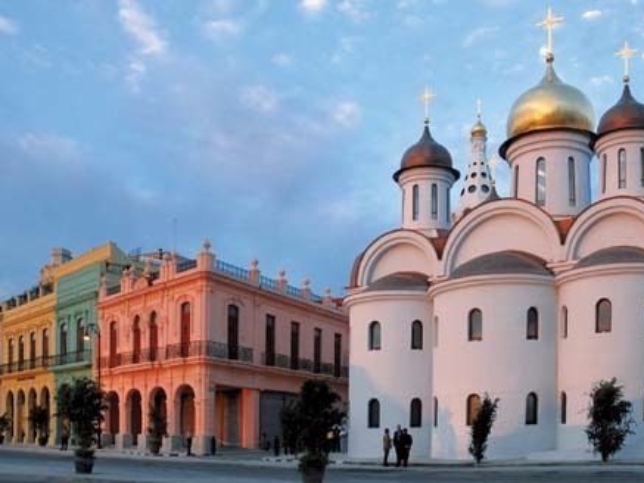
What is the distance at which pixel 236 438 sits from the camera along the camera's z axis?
154 feet

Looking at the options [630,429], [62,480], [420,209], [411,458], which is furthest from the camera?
[420,209]

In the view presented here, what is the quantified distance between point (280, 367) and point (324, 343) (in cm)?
517

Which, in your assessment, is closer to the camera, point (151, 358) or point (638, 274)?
point (638, 274)

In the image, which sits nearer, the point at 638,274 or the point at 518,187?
the point at 638,274

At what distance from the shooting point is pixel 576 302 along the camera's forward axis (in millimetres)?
32798

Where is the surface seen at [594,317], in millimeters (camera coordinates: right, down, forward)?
(9407, 2619, 32191)

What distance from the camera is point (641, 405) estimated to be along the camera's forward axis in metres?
31.1

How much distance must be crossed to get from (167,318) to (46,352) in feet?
46.1

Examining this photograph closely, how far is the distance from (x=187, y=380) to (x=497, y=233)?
16.4 metres

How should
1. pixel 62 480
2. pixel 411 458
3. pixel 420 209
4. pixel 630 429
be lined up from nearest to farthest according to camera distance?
pixel 62 480
pixel 630 429
pixel 411 458
pixel 420 209

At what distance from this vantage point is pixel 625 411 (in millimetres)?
27406

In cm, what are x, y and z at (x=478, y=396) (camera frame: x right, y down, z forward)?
(562, 560, 3370)

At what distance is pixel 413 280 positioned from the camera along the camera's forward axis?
1529 inches

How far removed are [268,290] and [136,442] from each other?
1033 cm

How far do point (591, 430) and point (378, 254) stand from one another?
1601 centimetres

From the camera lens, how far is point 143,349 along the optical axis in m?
48.0

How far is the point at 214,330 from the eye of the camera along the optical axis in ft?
145

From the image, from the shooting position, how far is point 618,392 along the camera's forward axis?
1087 inches

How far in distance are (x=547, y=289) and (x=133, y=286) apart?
932 inches

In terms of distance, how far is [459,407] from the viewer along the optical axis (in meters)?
34.2

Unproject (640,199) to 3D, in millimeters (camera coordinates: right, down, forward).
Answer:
(11702, -1544, 34254)
